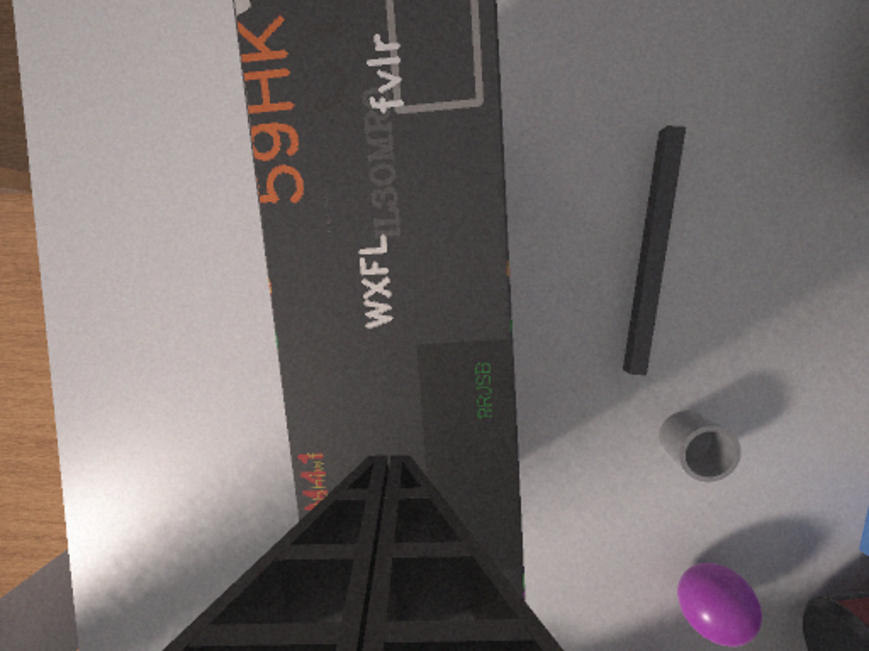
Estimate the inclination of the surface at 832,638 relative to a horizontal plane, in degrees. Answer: 90
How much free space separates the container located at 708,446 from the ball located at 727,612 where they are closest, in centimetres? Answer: 6
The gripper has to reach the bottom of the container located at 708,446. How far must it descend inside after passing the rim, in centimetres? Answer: 2
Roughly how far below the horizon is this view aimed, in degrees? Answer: 81
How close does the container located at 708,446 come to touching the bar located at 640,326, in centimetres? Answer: 3
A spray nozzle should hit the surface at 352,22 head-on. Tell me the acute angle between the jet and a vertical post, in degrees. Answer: 0
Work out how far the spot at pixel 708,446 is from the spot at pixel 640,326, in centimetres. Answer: 8
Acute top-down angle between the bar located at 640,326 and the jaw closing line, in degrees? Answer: 84
